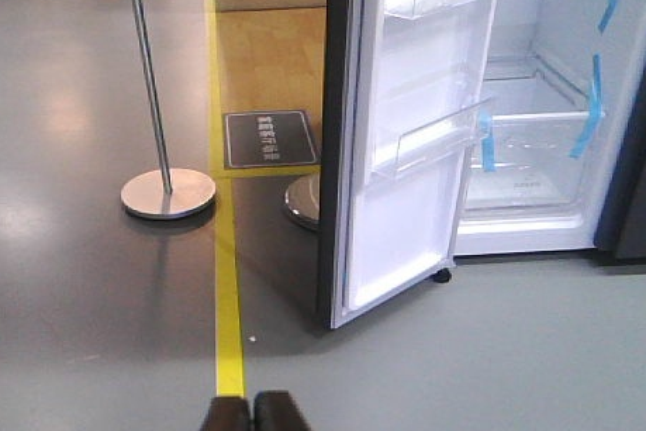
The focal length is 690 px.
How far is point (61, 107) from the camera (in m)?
2.635
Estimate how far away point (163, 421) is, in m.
1.307
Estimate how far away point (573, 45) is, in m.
1.643
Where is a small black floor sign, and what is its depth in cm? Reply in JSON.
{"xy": [261, 140], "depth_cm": 232.3}
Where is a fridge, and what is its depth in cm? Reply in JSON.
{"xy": [496, 85], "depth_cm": 180.5}
